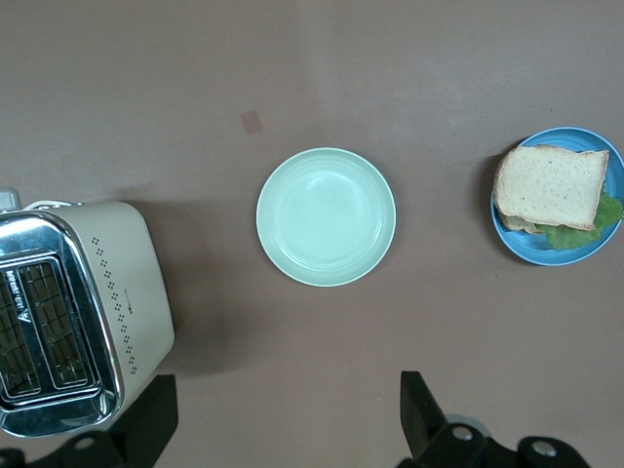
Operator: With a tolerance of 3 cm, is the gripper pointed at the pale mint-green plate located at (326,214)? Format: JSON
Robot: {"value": false}
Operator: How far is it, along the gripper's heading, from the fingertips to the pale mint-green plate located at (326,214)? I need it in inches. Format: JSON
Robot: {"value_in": 15.8}
